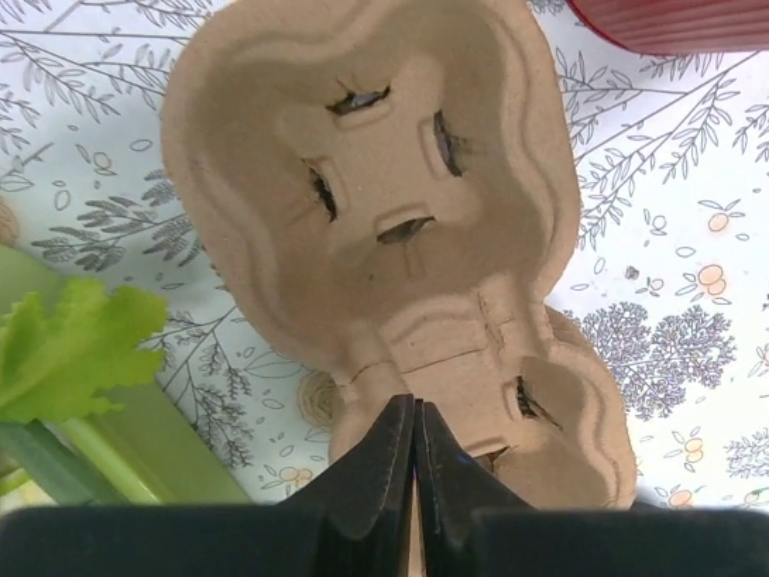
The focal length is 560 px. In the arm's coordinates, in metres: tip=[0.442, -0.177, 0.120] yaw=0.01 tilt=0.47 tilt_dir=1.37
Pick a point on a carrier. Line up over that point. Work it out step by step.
Carrier: pixel (390, 212)
Where the gripper would land: (406, 363)
Error right in the picture ≈ -0.003 m
Error up in the picture ≈ 0.040 m
Picture right, in the arm's axes = (cos(yaw), sin(yaw)) = (cos(0.01), sin(0.01)) = (1.000, 0.010)
Picture up, in the arm's axes = (-sin(yaw), cos(yaw)) = (-0.010, 1.000)
Move = error right × picture right + error up × picture up = -0.003 × (1.000, 0.010) + 0.040 × (-0.010, 1.000) = (-0.003, 0.040) m
Target = tip + move = (0.442, -0.177) + (-0.003, 0.040) = (0.439, -0.137) m
Distance to move = √((-0.003)² + 0.040²) = 0.040 m
Lined up to begin with (within 0.02 m)? 0.040 ≥ 0.02, so no
